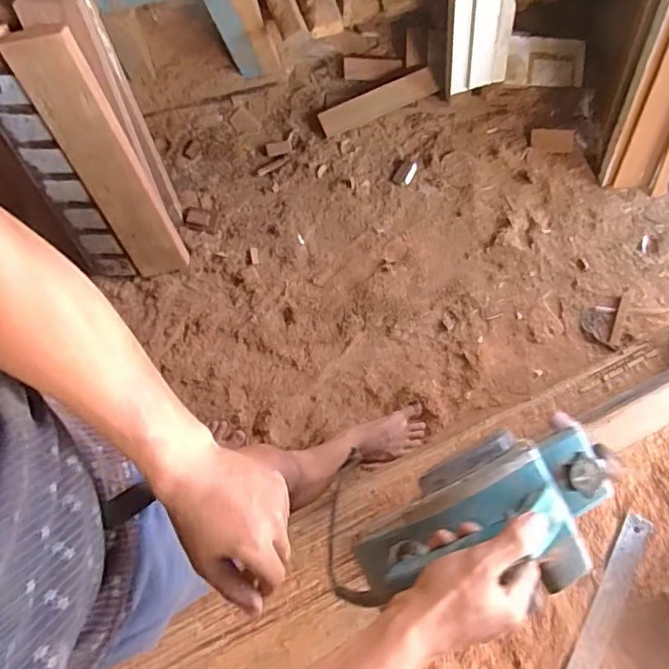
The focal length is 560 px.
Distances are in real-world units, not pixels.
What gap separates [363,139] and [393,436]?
783 millimetres

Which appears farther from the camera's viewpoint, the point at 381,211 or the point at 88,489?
the point at 381,211

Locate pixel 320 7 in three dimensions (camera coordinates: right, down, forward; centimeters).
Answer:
(-2.7, -75.0, 123.7)

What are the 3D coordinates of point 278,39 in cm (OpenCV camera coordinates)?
(-13.6, -74.6, 138.3)

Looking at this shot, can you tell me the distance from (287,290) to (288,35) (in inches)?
23.72

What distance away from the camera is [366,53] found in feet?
4.864

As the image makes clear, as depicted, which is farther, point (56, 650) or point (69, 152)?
point (69, 152)

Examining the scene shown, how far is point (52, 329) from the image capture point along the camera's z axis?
1.314 feet

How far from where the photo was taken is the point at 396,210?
4.687ft

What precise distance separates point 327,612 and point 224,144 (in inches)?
47.24

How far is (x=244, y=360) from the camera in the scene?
4.583 ft

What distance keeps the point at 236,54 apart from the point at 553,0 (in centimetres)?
83.5

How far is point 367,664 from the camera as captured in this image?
1.321 feet

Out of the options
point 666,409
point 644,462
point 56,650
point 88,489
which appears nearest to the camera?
point 56,650

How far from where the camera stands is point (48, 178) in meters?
1.235

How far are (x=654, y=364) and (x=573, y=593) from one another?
314 mm

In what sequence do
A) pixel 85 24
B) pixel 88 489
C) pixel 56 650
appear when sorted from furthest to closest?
pixel 85 24 > pixel 88 489 > pixel 56 650

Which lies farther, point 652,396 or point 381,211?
point 381,211

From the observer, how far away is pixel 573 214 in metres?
1.374

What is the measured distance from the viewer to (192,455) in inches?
18.82

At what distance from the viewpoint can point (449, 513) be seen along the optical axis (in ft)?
1.739

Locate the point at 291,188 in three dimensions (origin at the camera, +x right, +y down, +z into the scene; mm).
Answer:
(-104, -389, 1468)

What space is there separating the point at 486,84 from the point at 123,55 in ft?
2.913
